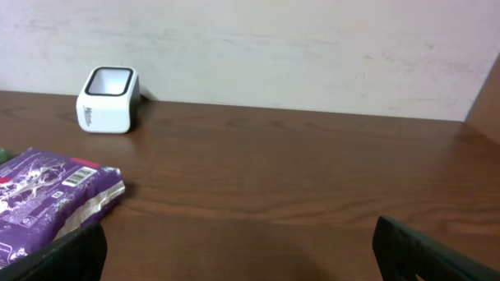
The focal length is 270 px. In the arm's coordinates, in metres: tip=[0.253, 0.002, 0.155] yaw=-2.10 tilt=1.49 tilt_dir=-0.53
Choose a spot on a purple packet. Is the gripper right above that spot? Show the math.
Purple packet: at (48, 192)
Going straight down, the gripper lands: below the image
Offset right in the image: about -0.176 m
Offset up in the image: about 0.133 m
Image right, in the arm's axes = (cos(yaw), sin(yaw)) = (cos(-2.10), sin(-2.10)) = (-0.505, -0.863)
Image up, in the arm's axes = (-sin(yaw), cos(yaw)) = (0.863, -0.505)
Move = offset right * image right + offset up * image up = -0.176 * (-0.505, -0.863) + 0.133 * (0.863, -0.505) = (0.204, 0.085) m
New position = tip + move = (0.253, 0.002) + (0.204, 0.085) = (0.457, 0.087) m
Distance to move = sqrt(0.204^2 + 0.085^2) = 0.221 m
Lined up (within 0.02 m)? 0.221 >= 0.02, so no
